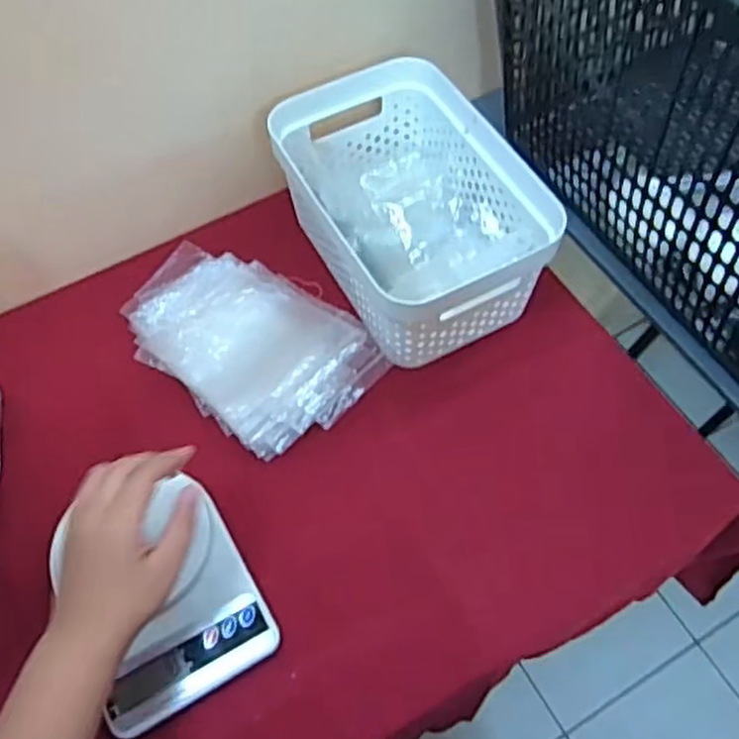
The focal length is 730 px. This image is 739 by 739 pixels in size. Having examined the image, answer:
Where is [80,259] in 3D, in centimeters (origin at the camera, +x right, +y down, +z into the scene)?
(-28.3, -10.8, 71.9)

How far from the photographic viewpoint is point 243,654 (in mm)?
523

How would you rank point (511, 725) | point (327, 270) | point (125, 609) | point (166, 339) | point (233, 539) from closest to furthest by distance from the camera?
point (125, 609) → point (233, 539) → point (166, 339) → point (327, 270) → point (511, 725)

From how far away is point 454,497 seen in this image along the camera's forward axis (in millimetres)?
598

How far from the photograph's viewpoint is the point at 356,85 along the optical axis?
0.68 m

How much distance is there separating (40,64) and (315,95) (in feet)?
0.82

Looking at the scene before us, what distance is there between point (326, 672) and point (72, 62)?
1.885 feet

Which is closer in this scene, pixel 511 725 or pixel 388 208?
pixel 388 208

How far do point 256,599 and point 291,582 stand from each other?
0.03 m

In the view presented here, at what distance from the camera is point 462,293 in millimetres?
595

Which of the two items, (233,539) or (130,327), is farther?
(130,327)

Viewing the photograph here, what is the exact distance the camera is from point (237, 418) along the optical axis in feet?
1.99

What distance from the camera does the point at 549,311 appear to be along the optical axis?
27.19 inches

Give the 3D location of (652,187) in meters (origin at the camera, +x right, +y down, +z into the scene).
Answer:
(0.216, -0.139, 0.560)

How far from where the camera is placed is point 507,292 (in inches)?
24.34

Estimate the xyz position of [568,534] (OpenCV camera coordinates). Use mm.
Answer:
(169, 140, 623)

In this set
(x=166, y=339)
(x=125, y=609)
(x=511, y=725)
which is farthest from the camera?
(x=511, y=725)

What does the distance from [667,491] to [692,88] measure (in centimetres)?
33.2

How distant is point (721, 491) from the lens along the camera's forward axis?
608 millimetres

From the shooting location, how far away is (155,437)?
0.62 metres

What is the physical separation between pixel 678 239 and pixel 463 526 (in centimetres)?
28.1

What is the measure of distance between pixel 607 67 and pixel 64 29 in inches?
18.54

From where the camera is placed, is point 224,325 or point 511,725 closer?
point 224,325
